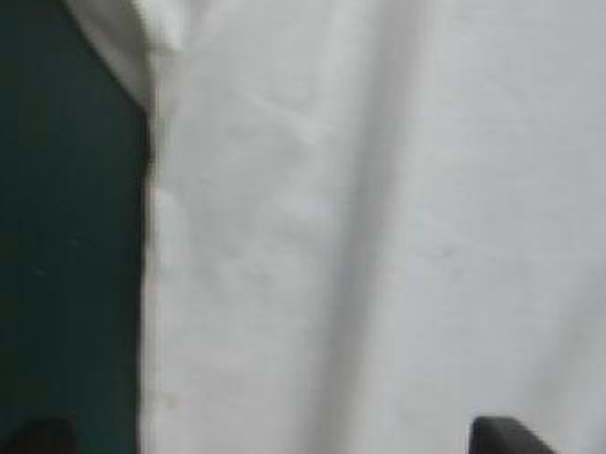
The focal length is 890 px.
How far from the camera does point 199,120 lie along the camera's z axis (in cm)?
27.5

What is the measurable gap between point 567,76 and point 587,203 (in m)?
0.04

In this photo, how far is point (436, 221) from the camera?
0.29 meters

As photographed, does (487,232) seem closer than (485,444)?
No

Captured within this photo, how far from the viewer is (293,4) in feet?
0.92

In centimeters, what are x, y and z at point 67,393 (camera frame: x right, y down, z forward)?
(-7.1, 5.1, 26.8)

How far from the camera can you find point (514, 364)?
299mm

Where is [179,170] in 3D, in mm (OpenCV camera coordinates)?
(-38, -17, 274)

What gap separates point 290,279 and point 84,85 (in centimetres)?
8.7

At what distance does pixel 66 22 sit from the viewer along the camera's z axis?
0.27m

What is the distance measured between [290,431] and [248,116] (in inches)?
3.96

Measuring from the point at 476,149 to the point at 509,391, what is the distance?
0.265 feet

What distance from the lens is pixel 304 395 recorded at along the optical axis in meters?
0.28

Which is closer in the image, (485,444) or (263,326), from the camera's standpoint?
(485,444)

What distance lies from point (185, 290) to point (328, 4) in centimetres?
10.0

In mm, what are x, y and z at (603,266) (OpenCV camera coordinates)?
(100, 13, 304)

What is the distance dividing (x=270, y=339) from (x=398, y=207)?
59mm

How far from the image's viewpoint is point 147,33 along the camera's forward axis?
0.889 ft

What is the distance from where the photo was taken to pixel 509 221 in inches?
11.70

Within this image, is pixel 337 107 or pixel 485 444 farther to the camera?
pixel 337 107

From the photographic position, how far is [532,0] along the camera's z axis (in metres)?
0.30
